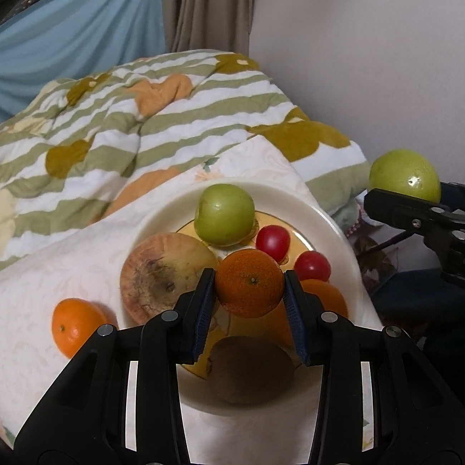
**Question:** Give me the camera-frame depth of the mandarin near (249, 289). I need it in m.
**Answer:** Around 0.097 metres.

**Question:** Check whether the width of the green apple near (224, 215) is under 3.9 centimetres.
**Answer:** no

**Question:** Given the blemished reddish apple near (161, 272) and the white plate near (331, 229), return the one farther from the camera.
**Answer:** The white plate.

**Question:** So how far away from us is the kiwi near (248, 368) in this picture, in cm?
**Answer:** I'd estimate 11.9 centimetres.

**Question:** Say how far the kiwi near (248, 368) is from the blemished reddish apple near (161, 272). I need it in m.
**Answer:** The distance is about 0.084 metres.

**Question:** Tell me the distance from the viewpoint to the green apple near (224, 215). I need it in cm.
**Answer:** 16.4 centimetres or so.

